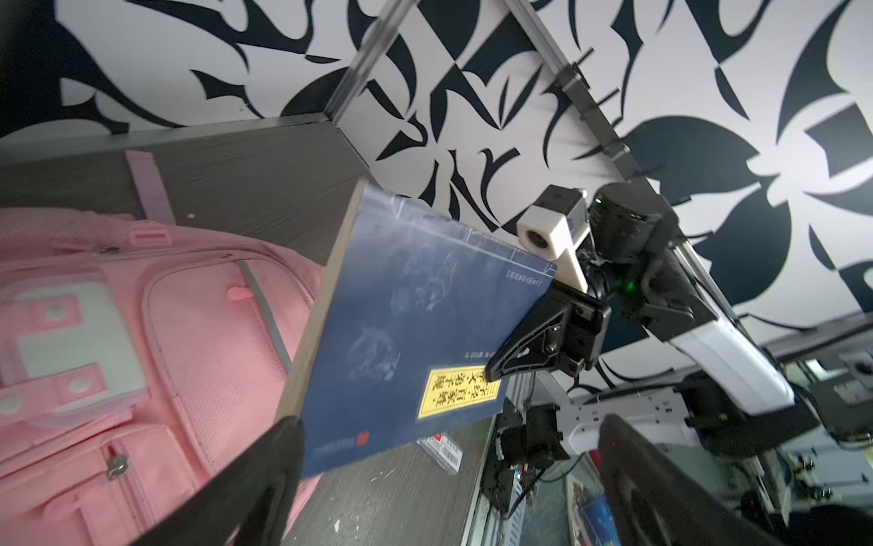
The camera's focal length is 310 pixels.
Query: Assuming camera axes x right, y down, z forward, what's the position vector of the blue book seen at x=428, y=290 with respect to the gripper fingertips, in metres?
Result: (-0.009, -0.036, 0.078)
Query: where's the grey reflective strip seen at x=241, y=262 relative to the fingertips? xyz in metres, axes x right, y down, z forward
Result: (-0.242, -0.050, 0.265)
